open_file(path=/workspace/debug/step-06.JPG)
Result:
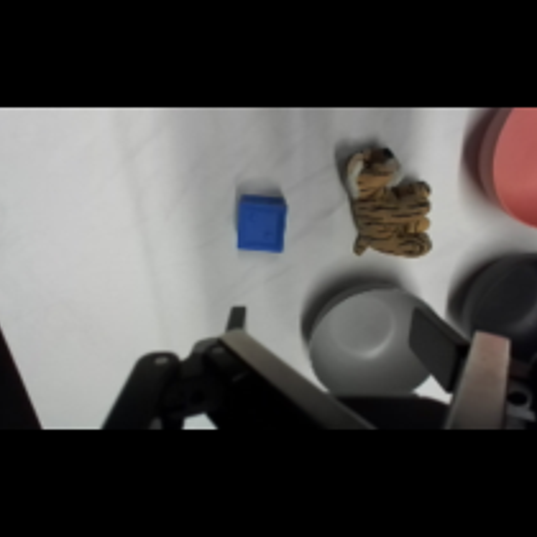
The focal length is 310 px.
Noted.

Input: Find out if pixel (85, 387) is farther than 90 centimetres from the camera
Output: nope
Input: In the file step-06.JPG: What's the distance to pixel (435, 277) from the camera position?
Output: 44.0 centimetres
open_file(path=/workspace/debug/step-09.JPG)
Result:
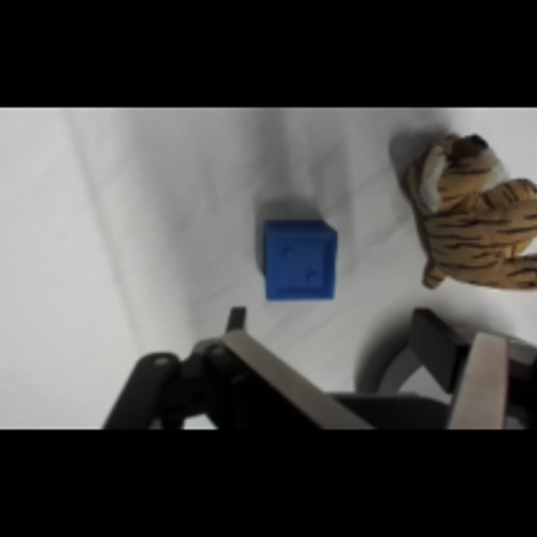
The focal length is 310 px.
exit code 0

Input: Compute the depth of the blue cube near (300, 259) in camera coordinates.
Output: 24.6 centimetres
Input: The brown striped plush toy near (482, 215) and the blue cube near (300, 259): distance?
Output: 14.0 centimetres
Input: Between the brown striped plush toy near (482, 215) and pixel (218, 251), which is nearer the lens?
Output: the brown striped plush toy near (482, 215)
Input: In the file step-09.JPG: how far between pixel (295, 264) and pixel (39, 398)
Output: 30.7 centimetres
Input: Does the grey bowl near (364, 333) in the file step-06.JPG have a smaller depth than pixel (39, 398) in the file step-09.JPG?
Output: nope
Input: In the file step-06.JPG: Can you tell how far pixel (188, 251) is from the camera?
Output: 42.1 centimetres
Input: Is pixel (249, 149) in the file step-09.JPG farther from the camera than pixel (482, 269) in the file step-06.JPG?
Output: nope
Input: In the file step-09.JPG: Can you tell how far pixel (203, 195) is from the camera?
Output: 27.6 centimetres
